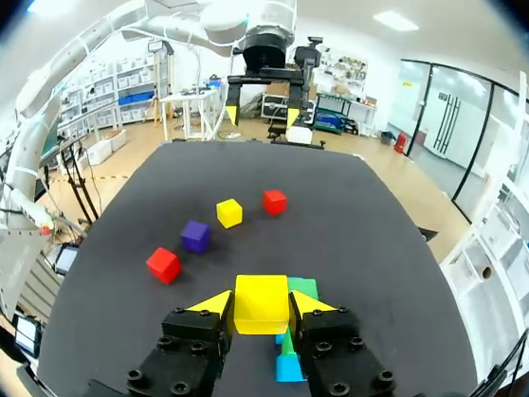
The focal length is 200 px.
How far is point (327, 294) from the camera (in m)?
0.243
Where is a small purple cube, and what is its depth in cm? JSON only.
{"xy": [196, 232], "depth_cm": 25.9}
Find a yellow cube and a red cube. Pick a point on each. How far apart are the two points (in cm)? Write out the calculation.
Yellow cube: at (229, 212), depth ≈ 29.9 cm
Red cube: at (164, 264), depth ≈ 21.4 cm
Gap in the image plane ≈ 9.3 cm
Depth gap = 29.9 - 21.4 = 8.5 cm
Distance = √(gap in the image plane² + depth gap²) = √(9.3² + 8.5²) = 12.6 cm
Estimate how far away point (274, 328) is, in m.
0.099
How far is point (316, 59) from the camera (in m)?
1.695
